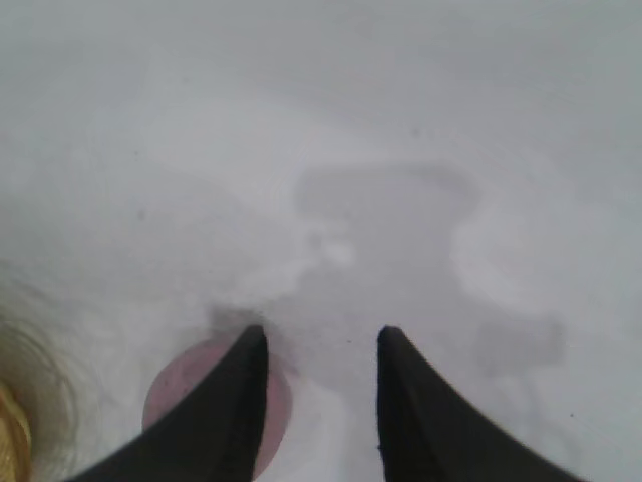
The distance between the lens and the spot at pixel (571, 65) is 23 cm.
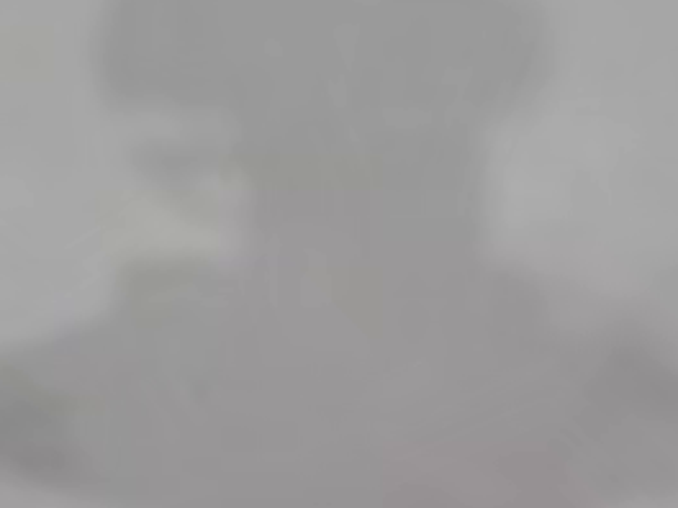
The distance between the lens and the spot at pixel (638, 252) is 25 cm.
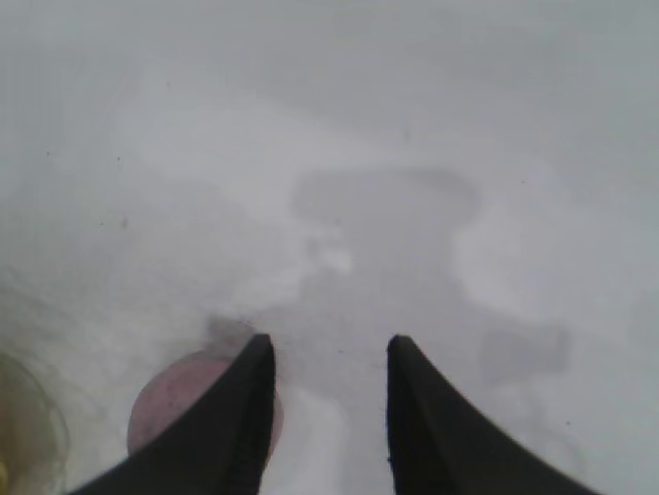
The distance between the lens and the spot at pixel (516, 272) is 23 cm.
